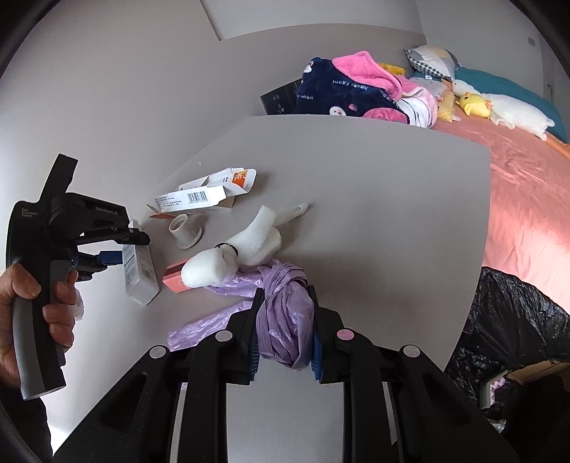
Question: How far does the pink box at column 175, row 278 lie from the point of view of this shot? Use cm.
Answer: about 16.5 cm

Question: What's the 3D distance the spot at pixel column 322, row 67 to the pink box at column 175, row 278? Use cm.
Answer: about 53.8 cm

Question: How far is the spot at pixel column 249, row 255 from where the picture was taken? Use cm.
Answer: about 14.3 cm

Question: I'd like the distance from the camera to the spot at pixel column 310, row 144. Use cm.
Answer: about 27.7 cm

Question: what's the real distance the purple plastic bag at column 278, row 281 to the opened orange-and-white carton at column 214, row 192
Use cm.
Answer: about 12.1 cm

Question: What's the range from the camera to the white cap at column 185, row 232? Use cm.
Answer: about 20.6 cm

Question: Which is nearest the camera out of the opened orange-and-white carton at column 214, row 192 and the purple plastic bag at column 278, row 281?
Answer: the purple plastic bag

